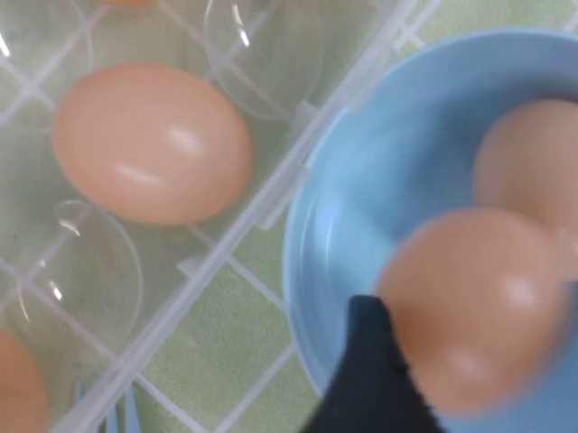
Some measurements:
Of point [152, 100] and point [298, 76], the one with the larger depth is point [298, 76].
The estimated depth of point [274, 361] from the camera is 18.7 centimeters.
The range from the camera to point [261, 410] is 18.5 centimeters.
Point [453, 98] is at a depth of 17.9 centimeters.
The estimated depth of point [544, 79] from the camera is 16.9 centimeters.
